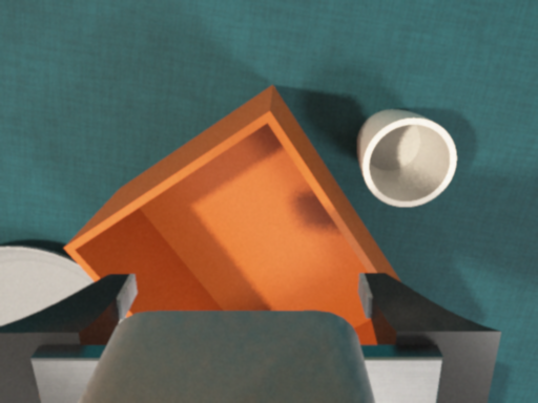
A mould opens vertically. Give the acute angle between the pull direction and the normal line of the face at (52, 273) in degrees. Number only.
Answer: 0
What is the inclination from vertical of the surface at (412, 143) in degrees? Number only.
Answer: 90
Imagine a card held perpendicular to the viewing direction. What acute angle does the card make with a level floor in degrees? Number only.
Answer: 21
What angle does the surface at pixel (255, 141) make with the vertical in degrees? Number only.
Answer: 90
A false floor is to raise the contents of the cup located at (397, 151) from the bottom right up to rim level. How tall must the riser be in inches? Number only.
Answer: 1.6
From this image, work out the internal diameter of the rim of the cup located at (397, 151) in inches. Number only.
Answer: 1.6
